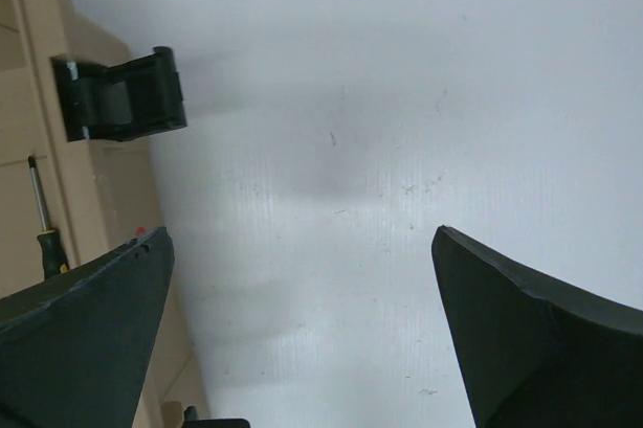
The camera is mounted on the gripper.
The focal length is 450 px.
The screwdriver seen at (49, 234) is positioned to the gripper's left.
